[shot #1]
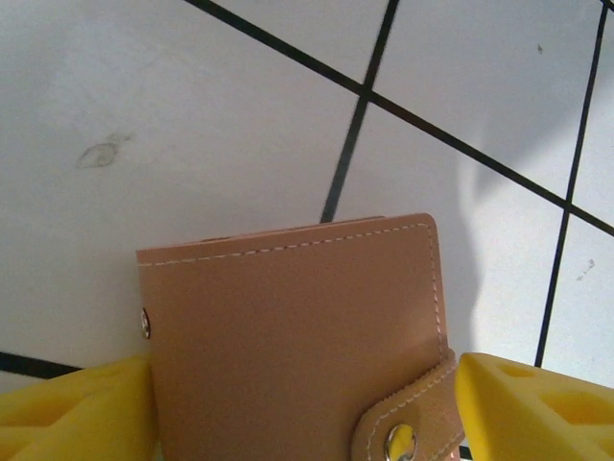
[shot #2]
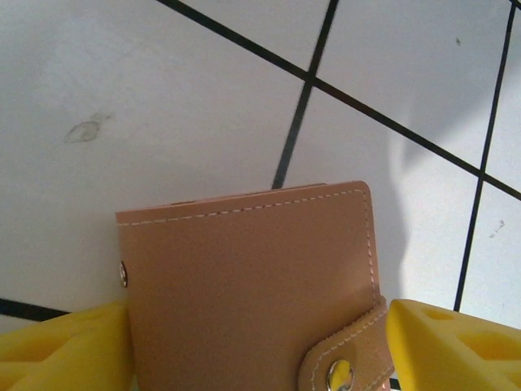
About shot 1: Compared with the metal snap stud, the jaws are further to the left in the image.
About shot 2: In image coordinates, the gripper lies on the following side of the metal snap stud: left.
